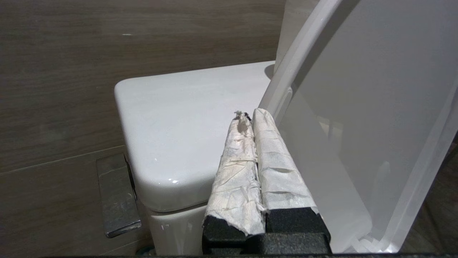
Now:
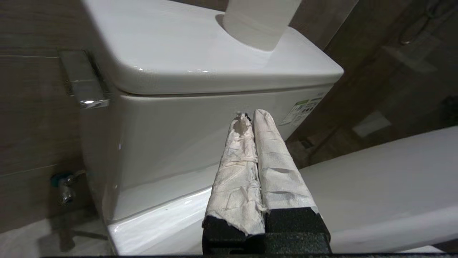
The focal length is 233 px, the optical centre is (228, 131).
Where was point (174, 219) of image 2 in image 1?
out of view
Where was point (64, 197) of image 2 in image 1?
out of view
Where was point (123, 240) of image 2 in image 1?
out of view
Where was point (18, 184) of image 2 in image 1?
out of view
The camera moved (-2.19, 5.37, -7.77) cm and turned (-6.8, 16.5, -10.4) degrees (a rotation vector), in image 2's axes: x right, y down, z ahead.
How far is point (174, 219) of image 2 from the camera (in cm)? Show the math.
Match in image 1: out of view, so can't triangulate
Depth by eye ≈ 43.9 cm
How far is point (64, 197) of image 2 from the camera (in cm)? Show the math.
Match in image 1: out of view, so can't triangulate
Depth by eye ≈ 60.1 cm
